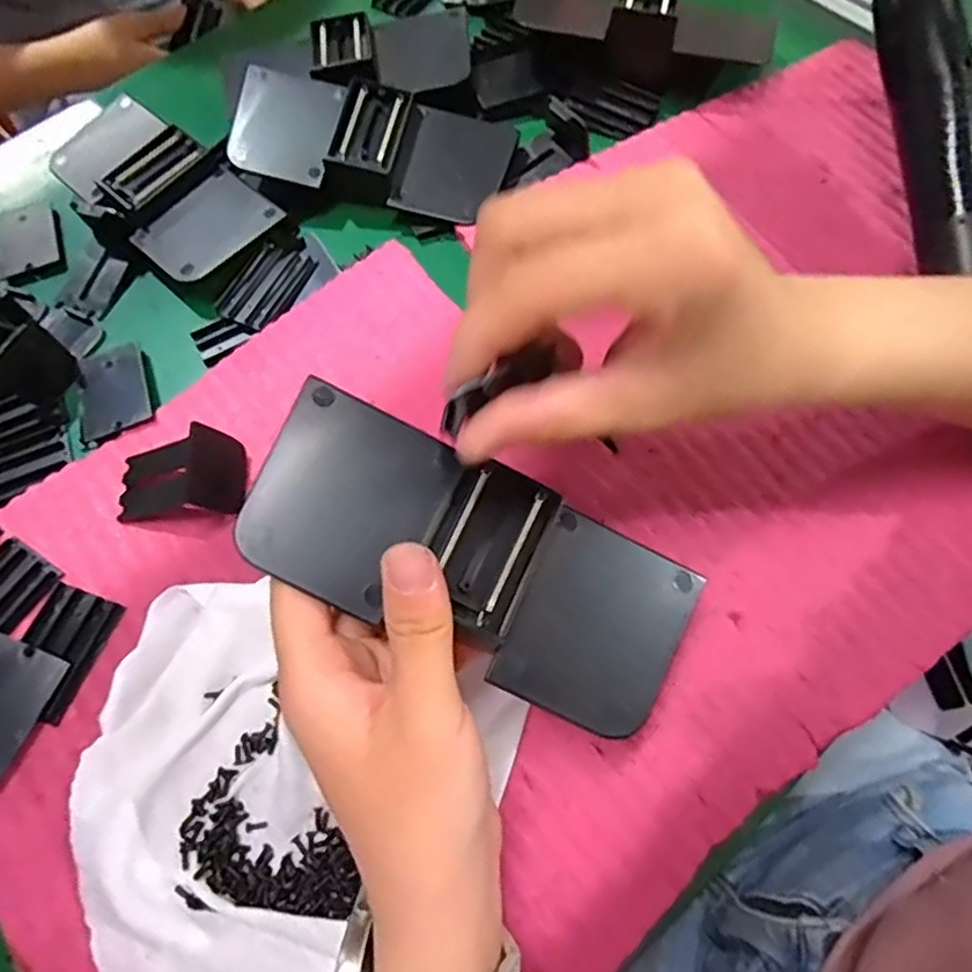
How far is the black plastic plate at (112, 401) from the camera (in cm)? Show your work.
Edges: (116, 347), (116, 437)
True span ≈ 4.8 cm
Apparent span = 437 − 347 = 90 px
Focal length ≈ 670 px
Depth = focal length × true span ÷ apparent span = 670 × 4.8 ÷ 90 = 35.7 cm
